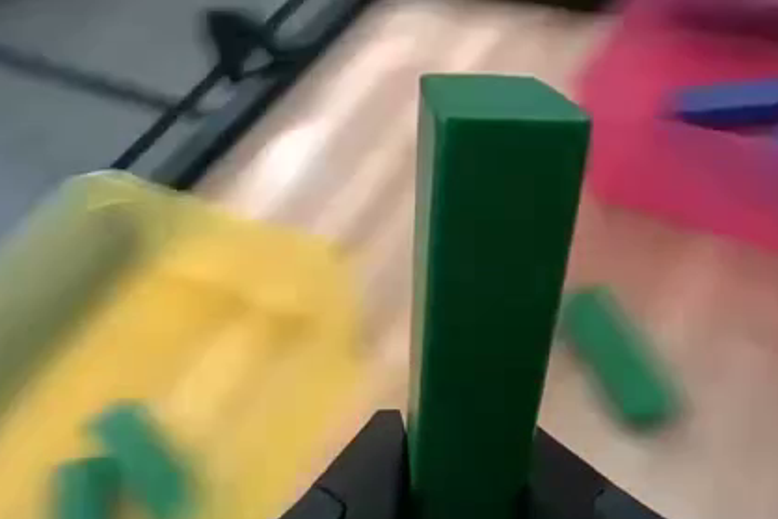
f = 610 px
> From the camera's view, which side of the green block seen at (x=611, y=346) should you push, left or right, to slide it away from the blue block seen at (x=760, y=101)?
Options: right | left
right
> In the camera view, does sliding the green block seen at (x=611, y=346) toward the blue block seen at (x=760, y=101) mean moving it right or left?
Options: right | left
right
